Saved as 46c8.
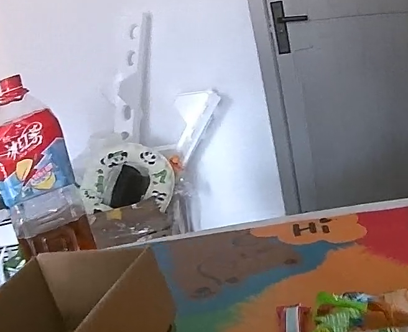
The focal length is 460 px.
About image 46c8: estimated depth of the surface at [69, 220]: 61 cm
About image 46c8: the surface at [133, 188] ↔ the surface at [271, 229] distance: 131 cm
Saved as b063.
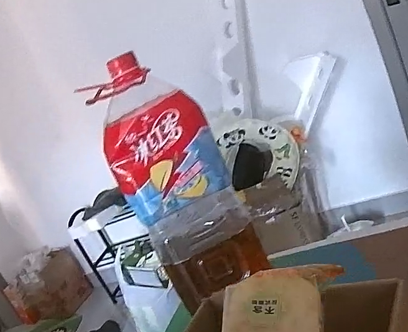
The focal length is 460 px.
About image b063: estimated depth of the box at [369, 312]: 28 cm
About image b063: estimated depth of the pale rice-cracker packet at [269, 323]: 14 cm
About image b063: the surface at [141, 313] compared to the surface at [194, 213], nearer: the surface at [194, 213]
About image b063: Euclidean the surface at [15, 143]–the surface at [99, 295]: 97 cm
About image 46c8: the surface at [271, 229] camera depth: 65 cm
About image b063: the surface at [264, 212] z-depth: 178 cm
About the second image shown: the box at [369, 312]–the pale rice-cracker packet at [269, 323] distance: 17 cm
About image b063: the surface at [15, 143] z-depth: 241 cm
